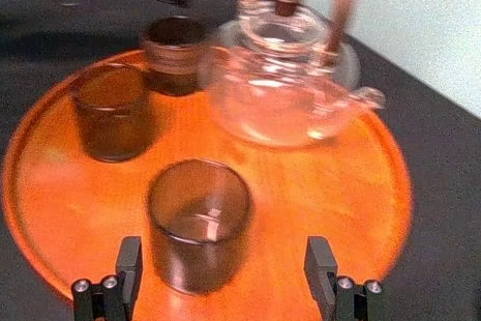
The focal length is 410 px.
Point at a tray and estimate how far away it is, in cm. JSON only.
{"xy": [339, 190], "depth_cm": 33.6}
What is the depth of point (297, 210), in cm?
31.8
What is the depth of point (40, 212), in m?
0.304
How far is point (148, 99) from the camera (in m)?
0.337
